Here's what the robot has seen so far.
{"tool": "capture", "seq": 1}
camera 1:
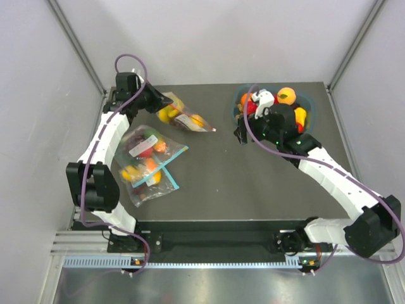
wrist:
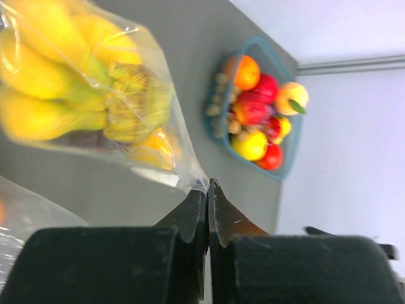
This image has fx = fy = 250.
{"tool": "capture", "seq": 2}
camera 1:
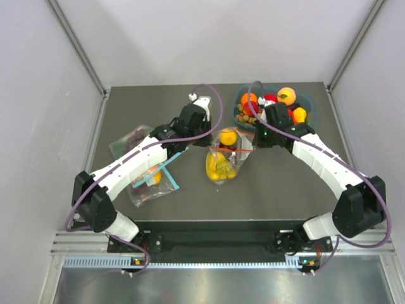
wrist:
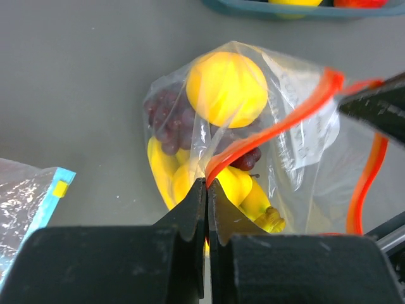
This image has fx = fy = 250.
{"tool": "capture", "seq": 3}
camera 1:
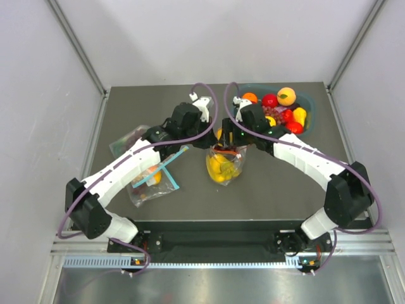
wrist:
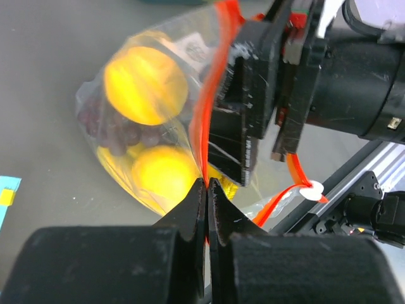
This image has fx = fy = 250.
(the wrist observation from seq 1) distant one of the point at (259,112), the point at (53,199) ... point at (259,112)
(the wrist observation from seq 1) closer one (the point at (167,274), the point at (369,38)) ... point at (167,274)
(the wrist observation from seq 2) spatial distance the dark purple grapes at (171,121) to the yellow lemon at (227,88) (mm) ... 69
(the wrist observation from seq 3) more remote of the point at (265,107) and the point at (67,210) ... point at (67,210)
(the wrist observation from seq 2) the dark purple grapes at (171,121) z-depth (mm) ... 252
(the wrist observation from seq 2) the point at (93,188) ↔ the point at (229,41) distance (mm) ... 270
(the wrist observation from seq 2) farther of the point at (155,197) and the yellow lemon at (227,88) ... point at (155,197)
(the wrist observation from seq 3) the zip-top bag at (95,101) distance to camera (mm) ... 321
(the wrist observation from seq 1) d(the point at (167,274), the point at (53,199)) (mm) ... 334
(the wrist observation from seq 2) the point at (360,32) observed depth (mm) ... 408
